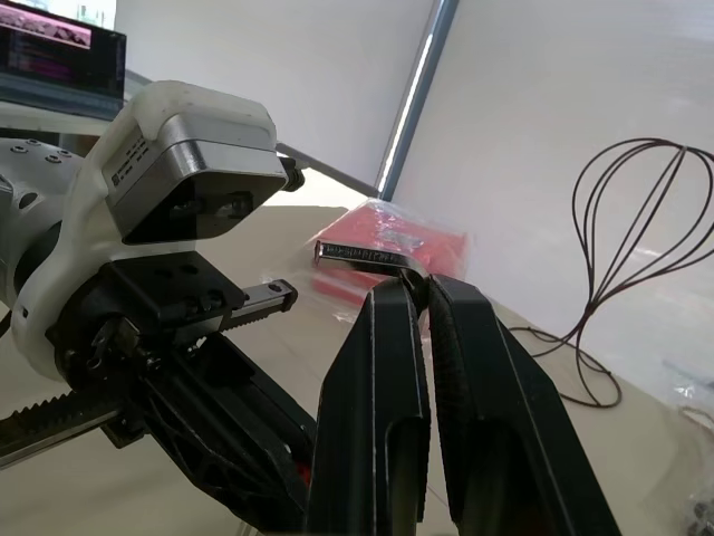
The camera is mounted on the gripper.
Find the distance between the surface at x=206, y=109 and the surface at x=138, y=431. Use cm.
Around 10.0 centimeters.
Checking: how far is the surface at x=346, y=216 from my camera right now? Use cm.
The camera is 66.2 centimeters from the surface at x=346, y=216.
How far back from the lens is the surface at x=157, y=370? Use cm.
It's 12.7 centimeters away.
